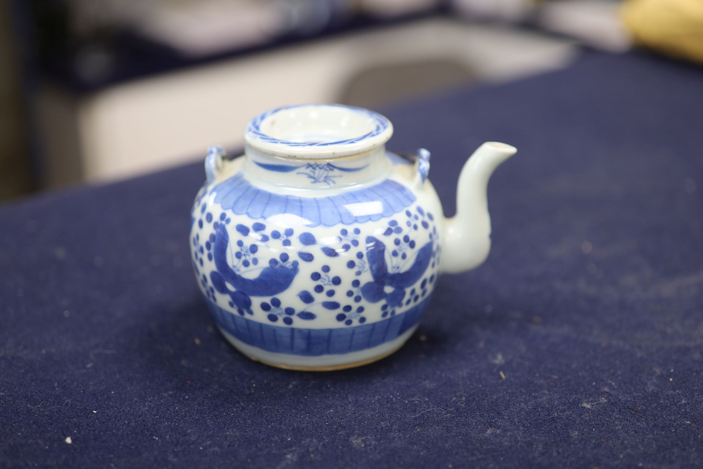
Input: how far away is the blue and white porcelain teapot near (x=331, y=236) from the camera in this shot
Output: Roughly 46.2 cm
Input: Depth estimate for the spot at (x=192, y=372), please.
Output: Roughly 50.1 cm
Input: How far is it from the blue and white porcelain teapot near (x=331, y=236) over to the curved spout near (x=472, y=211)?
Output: Roughly 8.6 cm
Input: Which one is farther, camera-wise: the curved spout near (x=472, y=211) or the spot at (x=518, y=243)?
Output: The spot at (x=518, y=243)
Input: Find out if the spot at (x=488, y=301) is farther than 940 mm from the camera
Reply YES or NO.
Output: NO
